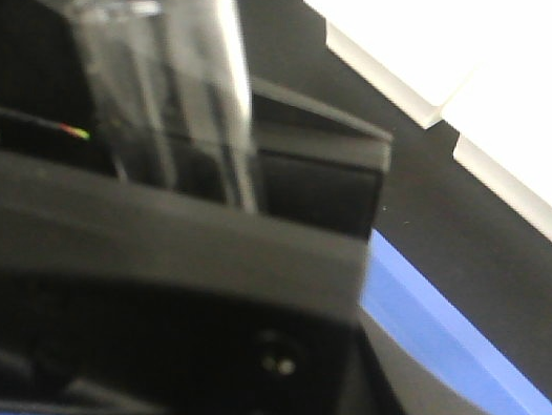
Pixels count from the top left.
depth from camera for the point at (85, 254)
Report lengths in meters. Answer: 0.05
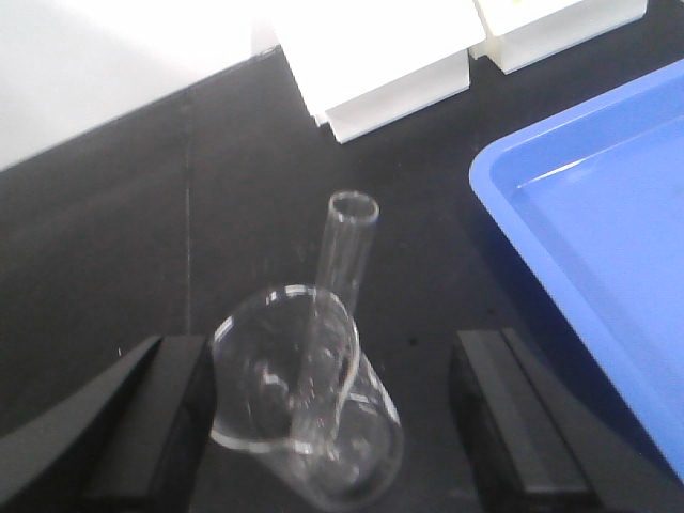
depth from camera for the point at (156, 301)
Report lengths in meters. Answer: 0.43
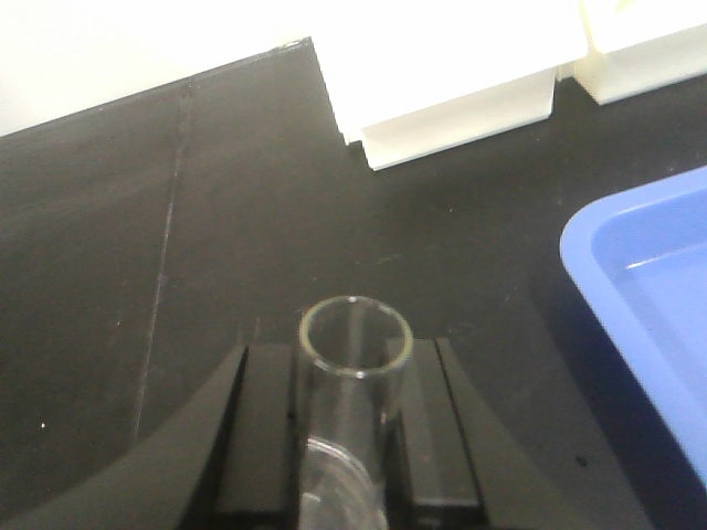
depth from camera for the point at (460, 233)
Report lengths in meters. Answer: 0.32
